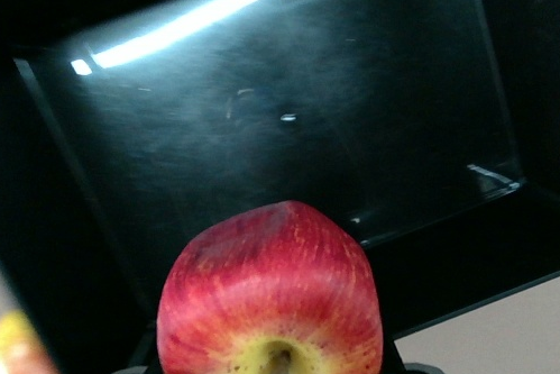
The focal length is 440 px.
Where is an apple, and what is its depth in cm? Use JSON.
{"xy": [271, 325], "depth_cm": 11.0}
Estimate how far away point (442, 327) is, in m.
0.356
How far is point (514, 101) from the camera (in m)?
0.309
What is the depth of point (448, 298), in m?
0.246
